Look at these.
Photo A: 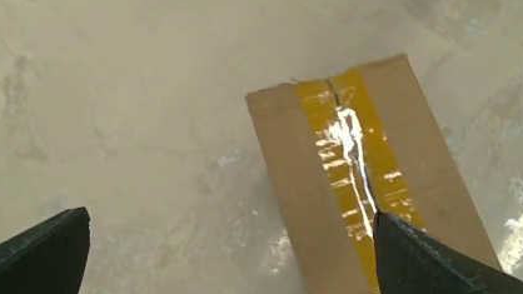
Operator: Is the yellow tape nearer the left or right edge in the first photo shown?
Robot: right
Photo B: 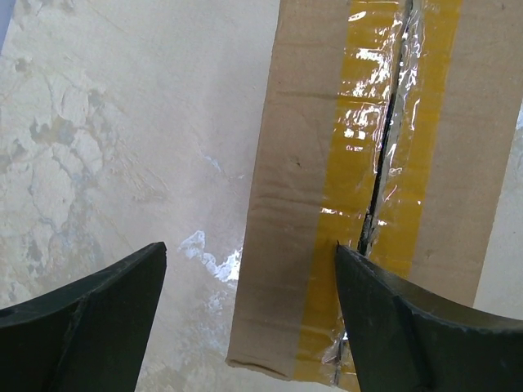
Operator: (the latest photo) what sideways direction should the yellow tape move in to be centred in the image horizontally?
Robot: left
